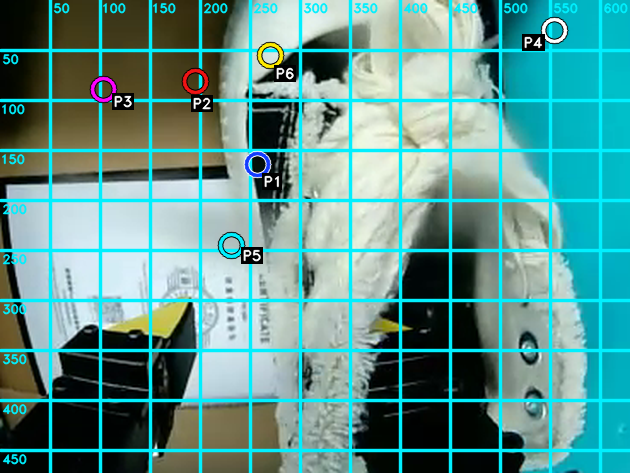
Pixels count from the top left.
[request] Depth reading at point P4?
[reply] around 9.7 cm
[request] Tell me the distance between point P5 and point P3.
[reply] around 8.3 cm
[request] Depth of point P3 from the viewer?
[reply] around 11.7 cm
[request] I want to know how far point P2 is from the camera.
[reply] around 12.5 cm
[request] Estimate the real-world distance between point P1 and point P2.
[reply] around 5.8 cm
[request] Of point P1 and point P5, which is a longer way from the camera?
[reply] point P5
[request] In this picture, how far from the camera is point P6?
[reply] around 9.0 cm
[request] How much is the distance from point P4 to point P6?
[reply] around 10.7 cm
